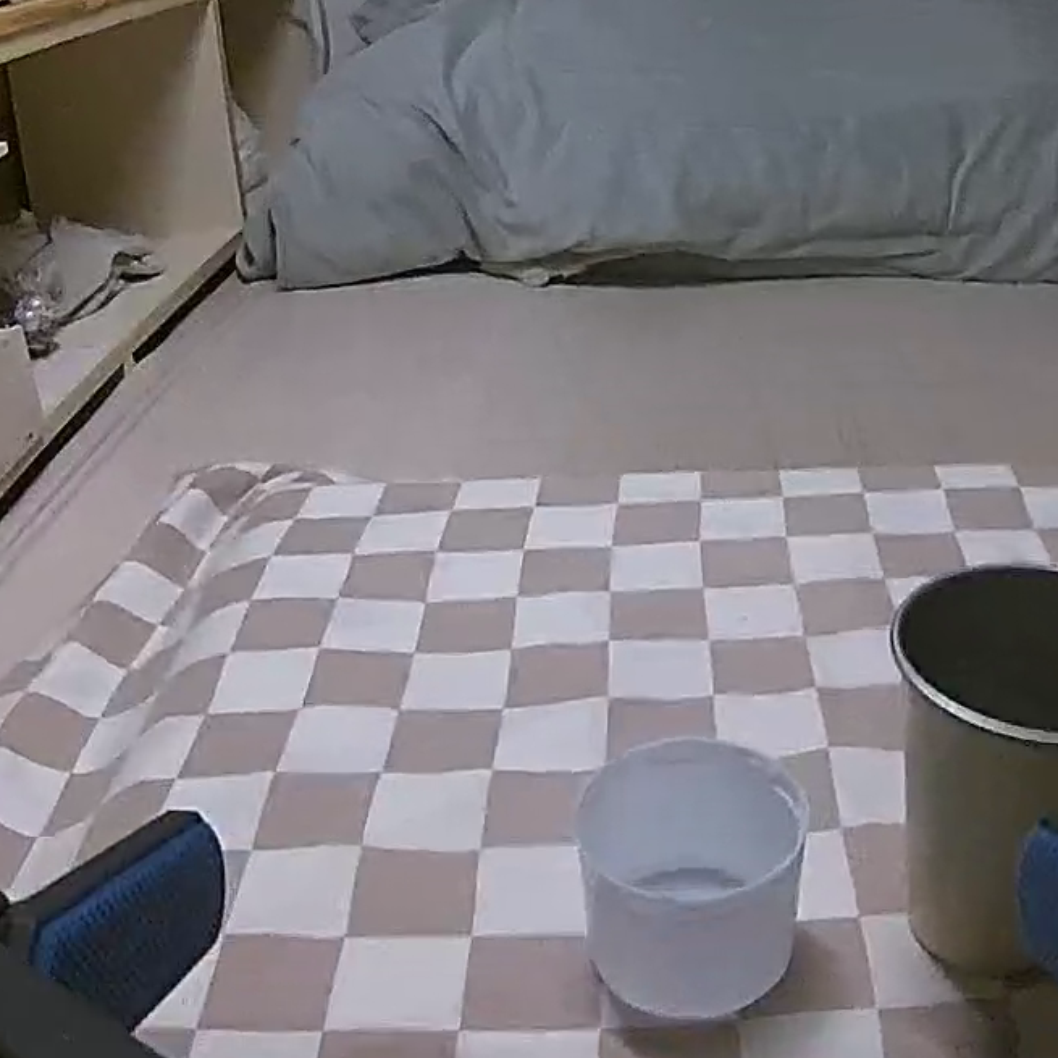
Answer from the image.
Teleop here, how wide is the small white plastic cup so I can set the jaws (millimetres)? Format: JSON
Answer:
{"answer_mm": 58}
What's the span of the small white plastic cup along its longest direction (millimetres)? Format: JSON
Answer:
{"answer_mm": 85}
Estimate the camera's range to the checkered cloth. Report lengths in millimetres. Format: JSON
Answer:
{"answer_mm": 476}
